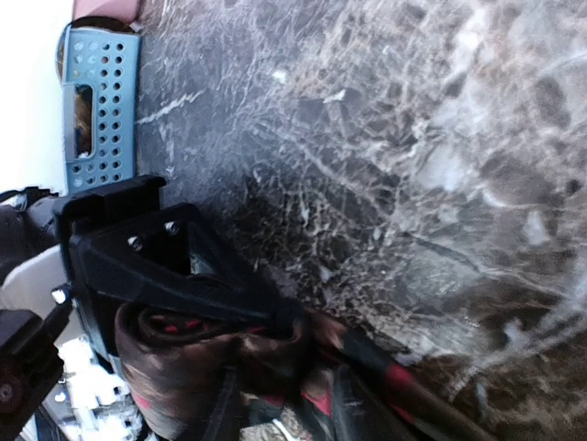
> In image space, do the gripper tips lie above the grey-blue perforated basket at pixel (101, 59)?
No.
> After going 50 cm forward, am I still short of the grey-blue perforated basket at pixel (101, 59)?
no
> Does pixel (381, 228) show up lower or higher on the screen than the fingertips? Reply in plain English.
Pixel (381, 228) is higher in the camera image.
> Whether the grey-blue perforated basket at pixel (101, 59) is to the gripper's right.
no
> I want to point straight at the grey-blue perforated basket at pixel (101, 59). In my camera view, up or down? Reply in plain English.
In the camera picture, the jaws need to travel toward the grey-blue perforated basket at pixel (101, 59) by going up.
